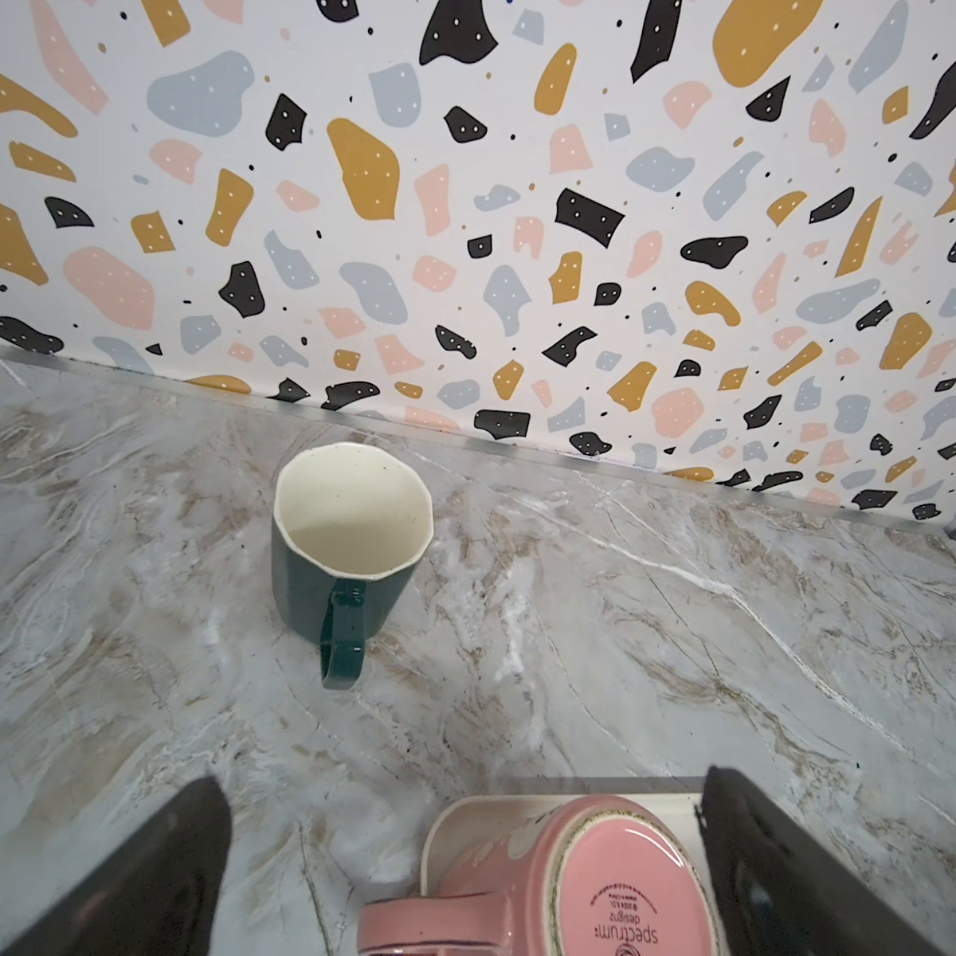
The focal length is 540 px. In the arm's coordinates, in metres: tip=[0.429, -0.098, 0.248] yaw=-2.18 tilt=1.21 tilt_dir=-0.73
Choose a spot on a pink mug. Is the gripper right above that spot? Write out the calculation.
Pink mug: pixel (616, 877)
Going straight down, the gripper lands at: (318, 941)
Error right in the picture: about 0.102 m
Error up in the picture: about 0.011 m
Picture right, in the arm's axes = (cos(yaw), sin(yaw)) = (cos(-2.18), sin(-2.18)) = (-0.572, -0.820)
Picture up, in the arm's axes = (-sin(yaw), cos(yaw)) = (0.820, -0.572)
Move = error right * picture right + error up * picture up = 0.102 * (-0.572, -0.820) + 0.011 * (0.820, -0.572) = (-0.049, -0.090) m
New position = tip + move = (0.429, -0.098) + (-0.049, -0.090) = (0.380, -0.188) m
Distance to move = sqrt((-0.049)^2 + (-0.090)^2) = 0.102 m
Lined up (within 0.02 m)? 0.102 >= 0.02, so no
